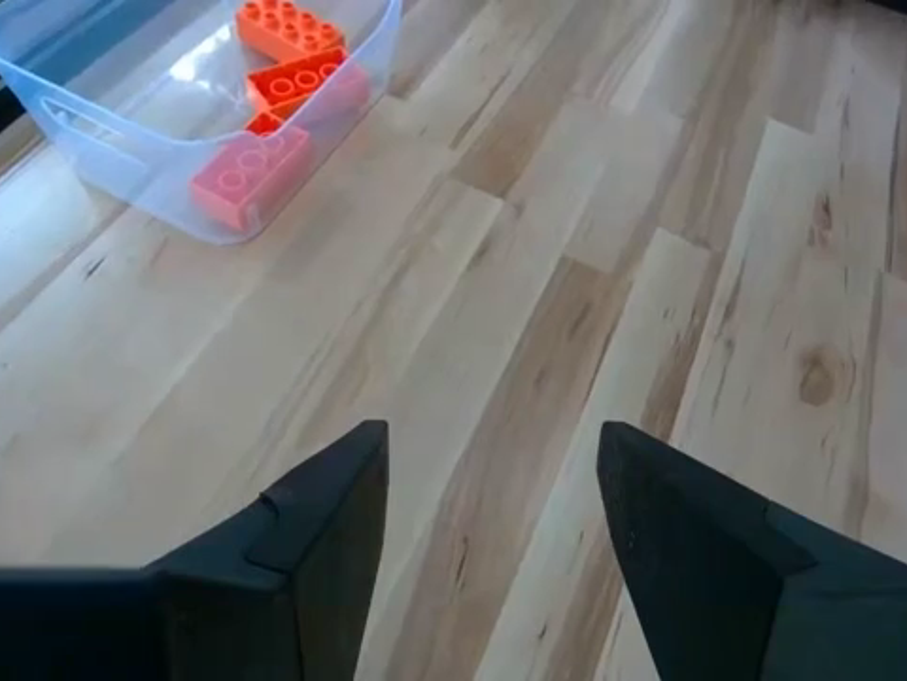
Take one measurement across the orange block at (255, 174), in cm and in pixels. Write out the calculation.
True size: about 6.0 cm
Opposite edges: (213, 217), (299, 131)
Size in pixels = sqrt((299 - 213)^2 + (217 - 131)^2) = 122 px
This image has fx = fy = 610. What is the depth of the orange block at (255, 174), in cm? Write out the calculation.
Distance from the camera = focal length * true size / size in pixels = 610 * 6.0 / 122 = 30.0 cm
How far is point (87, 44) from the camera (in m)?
0.36
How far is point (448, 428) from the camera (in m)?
0.28
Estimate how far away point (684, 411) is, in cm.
30.4
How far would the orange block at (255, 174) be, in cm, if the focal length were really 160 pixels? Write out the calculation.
Distance from the camera = focal length * true size / size in pixels = 160 * 6.0 / 122 = 7.9 cm
